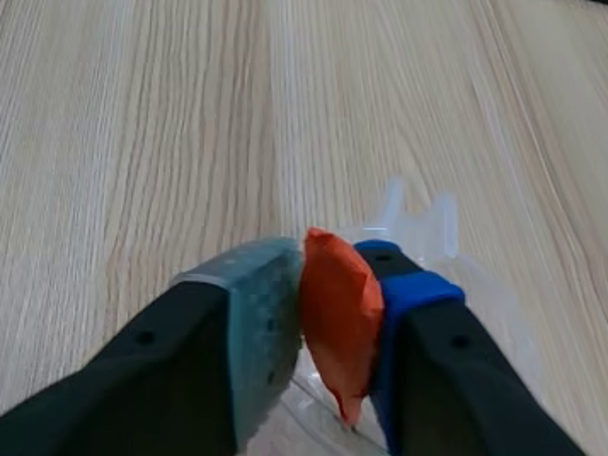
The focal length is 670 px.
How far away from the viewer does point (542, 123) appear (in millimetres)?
448

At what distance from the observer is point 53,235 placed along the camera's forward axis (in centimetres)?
31.5

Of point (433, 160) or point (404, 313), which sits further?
point (433, 160)

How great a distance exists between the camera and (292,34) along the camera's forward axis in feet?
1.459

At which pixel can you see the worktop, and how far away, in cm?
(89,101), 37.0 cm

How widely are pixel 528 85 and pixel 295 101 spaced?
0.598 ft

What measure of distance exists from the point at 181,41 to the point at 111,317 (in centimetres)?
19.3

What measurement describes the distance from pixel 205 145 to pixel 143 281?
92 millimetres

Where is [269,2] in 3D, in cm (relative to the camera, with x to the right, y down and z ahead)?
(-2.2, -15.2, 46.0)

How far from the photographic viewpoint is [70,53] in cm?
38.9

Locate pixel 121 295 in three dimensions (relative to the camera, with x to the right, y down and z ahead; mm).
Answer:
(-79, 30, 303)

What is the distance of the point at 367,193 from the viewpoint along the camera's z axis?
0.372 metres

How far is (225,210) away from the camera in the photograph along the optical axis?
1.132 ft

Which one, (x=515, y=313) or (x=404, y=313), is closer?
(x=404, y=313)

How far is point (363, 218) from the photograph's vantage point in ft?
1.179

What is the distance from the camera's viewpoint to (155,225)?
33.0 cm

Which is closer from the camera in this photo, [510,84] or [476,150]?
[476,150]

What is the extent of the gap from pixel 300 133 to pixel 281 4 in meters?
0.123
